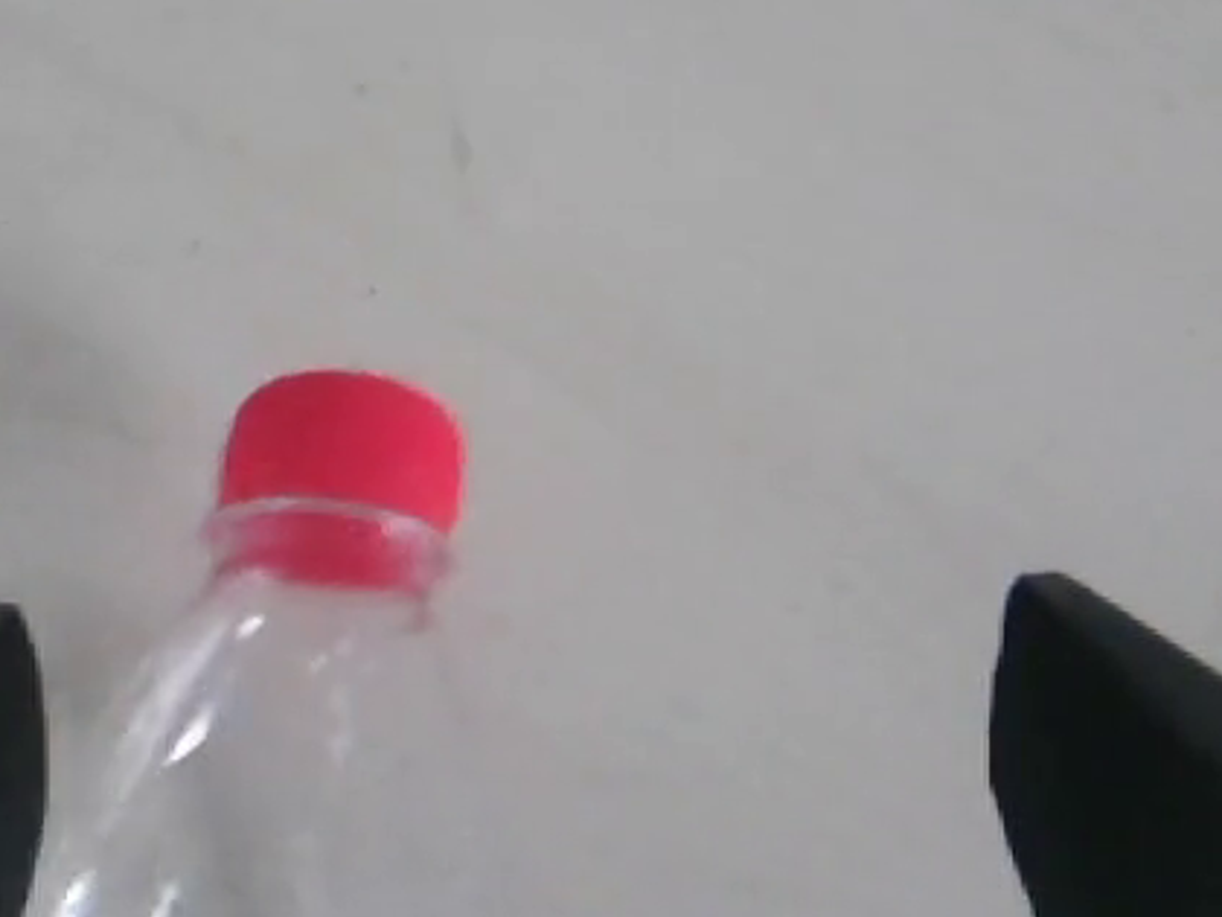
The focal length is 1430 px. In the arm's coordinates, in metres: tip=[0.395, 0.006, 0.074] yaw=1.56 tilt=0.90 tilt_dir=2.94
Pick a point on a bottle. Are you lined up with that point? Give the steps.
Bottle: pixel (257, 834)
Where the gripper would land if lowered straight down: (342, 860)
Error right in the image ≈ -0.012 m
Error up in the image ≈ 0.003 m
Image right, in the arm's axes = (cos(yaw), sin(yaw)) = (cos(1.56), sin(1.56)) = (0.011, 1.000)
Image up, in the arm's axes = (-sin(yaw), cos(yaw)) = (-1.000, 0.011)
Move = error right * image right + error up * image up = -0.012 * (0.011, 1.000) + 0.003 * (-1.000, 0.011) = (-0.003, -0.012) m
Goal = tip + move = (0.395, 0.006) + (-0.003, -0.012) = (0.392, -0.006) m
Distance to move = sqrt((-0.003)^2 + (-0.012)^2) = 0.012 m
Lined up (within 0.02 m)? 0.012 < 0.02, so yes
